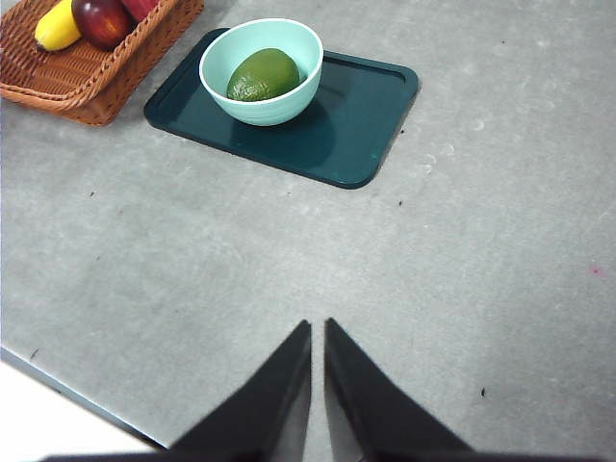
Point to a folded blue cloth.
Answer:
Not in frame
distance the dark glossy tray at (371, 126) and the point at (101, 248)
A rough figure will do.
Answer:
Approx. 11 inches
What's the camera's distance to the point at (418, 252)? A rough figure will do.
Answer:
Approx. 14 inches
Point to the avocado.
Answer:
(262, 76)
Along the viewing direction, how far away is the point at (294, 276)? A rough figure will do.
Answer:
Approx. 14 inches
